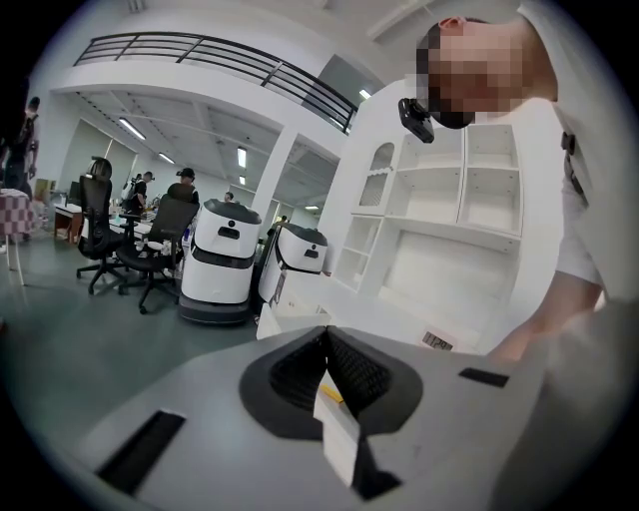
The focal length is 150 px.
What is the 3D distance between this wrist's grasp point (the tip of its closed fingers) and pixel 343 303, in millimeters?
610

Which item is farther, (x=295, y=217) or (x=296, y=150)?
(x=295, y=217)

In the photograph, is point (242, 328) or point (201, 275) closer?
point (201, 275)

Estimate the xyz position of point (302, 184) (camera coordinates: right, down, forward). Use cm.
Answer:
(-59.9, -209.4, 435.5)

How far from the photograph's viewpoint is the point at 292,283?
851 mm

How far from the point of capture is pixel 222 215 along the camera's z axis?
100.7cm

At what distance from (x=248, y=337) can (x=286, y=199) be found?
17.847 feet

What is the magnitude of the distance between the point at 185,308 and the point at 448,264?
188.7 centimetres

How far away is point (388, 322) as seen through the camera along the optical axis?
604mm

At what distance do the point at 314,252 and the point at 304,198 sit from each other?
4554 mm

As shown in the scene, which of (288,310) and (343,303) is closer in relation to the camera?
(343,303)

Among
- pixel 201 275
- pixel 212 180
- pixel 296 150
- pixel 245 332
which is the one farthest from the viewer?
pixel 212 180

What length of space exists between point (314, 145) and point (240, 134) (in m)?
1.706

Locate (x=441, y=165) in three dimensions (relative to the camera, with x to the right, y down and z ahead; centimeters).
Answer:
(83.8, -61.1, 80.0)

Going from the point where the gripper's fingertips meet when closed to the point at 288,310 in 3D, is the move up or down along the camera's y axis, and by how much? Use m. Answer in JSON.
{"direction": "down", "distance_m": 0.285}

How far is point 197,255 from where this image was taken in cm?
97.9

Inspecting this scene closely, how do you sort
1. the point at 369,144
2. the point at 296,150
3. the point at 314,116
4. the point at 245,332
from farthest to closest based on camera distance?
the point at 296,150 > the point at 314,116 > the point at 369,144 > the point at 245,332

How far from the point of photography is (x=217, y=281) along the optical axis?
1.059 m

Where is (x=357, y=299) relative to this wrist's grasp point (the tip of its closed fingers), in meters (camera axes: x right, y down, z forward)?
(0.191, 0.208, 0.687)

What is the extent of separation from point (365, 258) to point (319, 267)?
56.7 cm

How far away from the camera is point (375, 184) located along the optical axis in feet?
3.135

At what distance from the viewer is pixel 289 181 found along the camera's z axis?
4344 mm

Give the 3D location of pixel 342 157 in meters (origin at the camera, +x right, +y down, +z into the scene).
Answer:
(0.327, -1.468, 2.083)

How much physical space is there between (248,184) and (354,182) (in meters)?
5.008

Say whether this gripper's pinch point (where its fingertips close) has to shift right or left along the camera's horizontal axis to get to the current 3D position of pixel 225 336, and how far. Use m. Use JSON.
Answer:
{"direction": "left", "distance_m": 0.798}

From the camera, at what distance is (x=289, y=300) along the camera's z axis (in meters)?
0.831

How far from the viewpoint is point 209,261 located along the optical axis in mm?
1008
